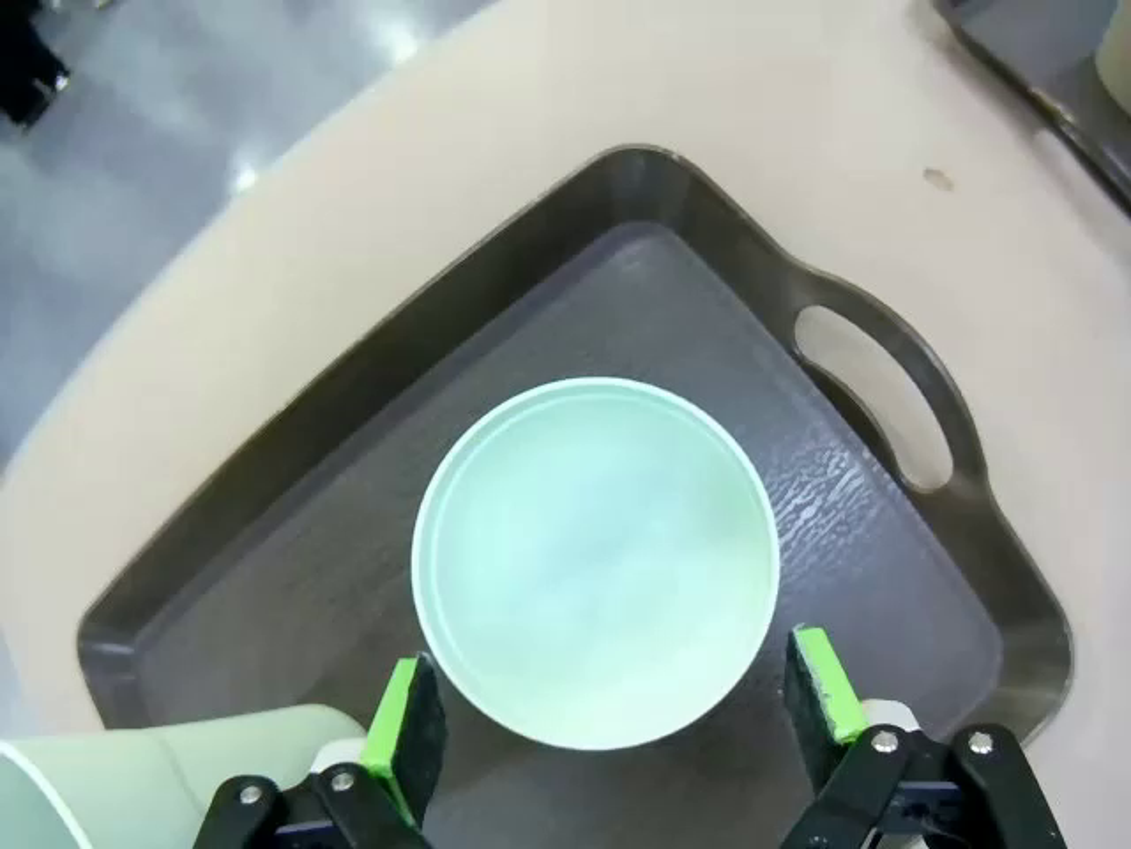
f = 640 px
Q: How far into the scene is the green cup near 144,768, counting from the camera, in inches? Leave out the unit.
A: 5.0
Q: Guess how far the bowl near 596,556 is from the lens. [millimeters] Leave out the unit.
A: 232
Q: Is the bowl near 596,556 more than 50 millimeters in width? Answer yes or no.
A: Yes
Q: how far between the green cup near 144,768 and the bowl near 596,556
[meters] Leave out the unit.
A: 0.167
